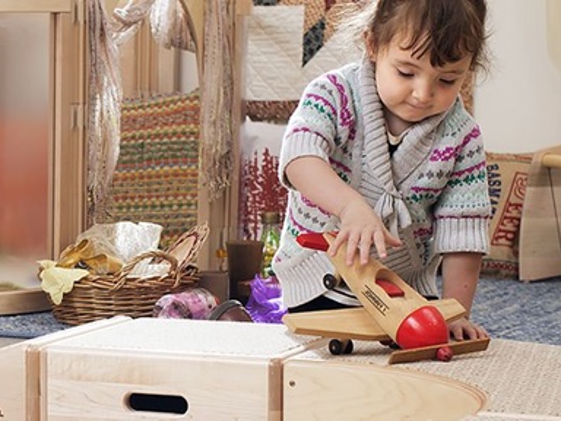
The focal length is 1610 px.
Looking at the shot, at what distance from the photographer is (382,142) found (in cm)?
207

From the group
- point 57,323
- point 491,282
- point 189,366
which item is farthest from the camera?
point 491,282

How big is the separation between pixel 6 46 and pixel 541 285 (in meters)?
1.75

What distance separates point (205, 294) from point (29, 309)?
43 cm

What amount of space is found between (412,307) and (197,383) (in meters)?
0.26

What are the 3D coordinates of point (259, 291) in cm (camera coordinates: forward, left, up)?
(358, 5, -18)

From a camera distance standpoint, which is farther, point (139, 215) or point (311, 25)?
point (311, 25)

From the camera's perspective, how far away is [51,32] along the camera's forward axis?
361 centimetres

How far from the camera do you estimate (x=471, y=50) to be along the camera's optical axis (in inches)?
77.0

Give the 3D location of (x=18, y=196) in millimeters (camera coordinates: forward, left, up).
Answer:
(3657, 598, 32)

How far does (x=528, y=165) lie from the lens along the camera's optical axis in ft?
15.5

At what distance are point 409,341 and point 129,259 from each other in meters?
1.91

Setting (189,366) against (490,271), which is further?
(490,271)

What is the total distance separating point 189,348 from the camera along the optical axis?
1.89 metres

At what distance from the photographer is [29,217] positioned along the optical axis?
12.0 feet

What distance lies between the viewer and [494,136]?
5.00m

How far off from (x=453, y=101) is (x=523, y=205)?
2.62 meters

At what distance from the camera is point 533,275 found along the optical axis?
467 cm

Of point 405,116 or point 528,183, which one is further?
point 528,183

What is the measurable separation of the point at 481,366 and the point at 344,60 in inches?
113

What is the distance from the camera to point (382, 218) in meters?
2.08

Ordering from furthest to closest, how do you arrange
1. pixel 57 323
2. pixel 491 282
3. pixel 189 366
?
pixel 491 282, pixel 57 323, pixel 189 366

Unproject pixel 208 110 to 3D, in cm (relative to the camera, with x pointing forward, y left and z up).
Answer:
(396, 18, 25)
